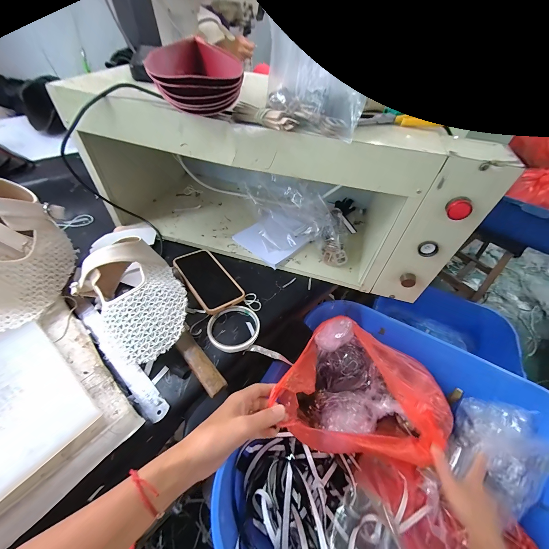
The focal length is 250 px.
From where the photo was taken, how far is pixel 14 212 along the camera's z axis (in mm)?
339

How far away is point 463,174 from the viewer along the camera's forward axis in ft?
1.02

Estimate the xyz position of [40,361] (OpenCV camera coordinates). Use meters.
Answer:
(-0.299, 0.111, 0.315)

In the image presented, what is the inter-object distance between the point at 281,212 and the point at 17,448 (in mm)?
512

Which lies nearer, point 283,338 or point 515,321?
point 283,338

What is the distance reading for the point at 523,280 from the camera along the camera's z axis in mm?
1601

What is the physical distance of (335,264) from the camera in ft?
1.73

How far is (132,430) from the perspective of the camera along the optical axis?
0.30m

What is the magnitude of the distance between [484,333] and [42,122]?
6.082 feet

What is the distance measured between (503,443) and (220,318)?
0.57 meters

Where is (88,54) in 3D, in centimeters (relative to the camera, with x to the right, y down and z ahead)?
(-111.1, -131.7, 147.3)

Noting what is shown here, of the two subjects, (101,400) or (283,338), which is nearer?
(101,400)

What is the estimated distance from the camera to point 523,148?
3.389 feet

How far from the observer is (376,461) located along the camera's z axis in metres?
0.46

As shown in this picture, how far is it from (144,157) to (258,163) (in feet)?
1.12

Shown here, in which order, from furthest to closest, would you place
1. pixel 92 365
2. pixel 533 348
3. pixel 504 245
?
pixel 533 348 > pixel 504 245 > pixel 92 365

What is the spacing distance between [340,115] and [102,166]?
0.45 meters

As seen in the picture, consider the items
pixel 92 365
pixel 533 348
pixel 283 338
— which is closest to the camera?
pixel 92 365

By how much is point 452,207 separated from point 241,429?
0.38 m

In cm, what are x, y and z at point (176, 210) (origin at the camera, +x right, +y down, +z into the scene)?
(-24.7, -16.2, 62.5)

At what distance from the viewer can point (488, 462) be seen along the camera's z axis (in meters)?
0.44

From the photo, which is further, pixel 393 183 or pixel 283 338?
pixel 283 338

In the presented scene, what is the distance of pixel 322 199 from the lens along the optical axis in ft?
1.74
